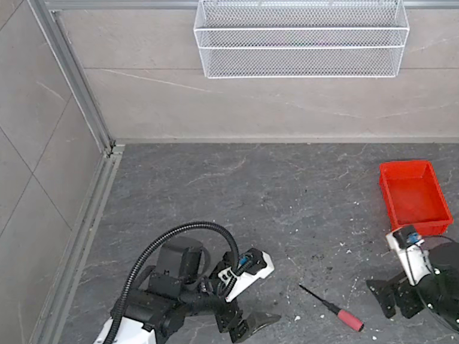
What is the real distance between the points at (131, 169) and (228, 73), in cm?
41.3
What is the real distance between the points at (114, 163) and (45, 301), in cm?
40.3
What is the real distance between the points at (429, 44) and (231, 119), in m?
0.552
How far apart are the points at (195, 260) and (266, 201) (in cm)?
45.3
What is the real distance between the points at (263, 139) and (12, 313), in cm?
72.7
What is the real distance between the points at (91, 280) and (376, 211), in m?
0.679
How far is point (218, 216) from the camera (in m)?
1.080
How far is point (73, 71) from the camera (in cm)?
106.0
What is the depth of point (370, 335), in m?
0.886
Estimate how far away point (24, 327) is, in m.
0.902
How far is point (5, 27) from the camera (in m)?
0.848
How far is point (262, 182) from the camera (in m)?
1.147
